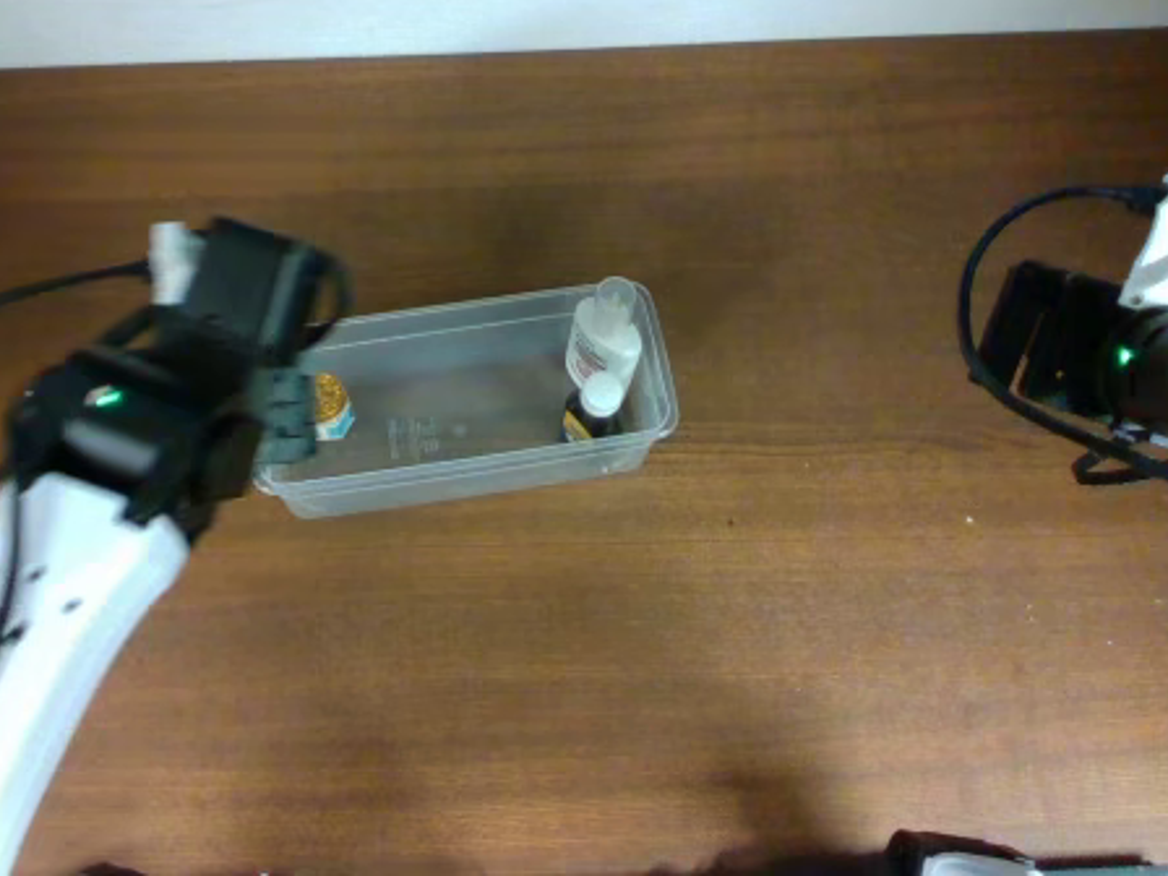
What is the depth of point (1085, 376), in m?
0.584
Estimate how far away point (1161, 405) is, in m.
0.506
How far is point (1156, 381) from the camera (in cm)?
50.7
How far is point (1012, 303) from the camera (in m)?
0.604
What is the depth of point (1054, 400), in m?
0.587
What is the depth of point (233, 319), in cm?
52.3
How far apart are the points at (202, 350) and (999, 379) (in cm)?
40.1
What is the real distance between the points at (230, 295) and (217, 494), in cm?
9.3
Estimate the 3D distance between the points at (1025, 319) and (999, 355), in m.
0.022
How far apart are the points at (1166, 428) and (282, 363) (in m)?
0.393
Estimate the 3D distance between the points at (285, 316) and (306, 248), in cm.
3.3
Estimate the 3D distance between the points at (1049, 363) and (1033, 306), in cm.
3.4
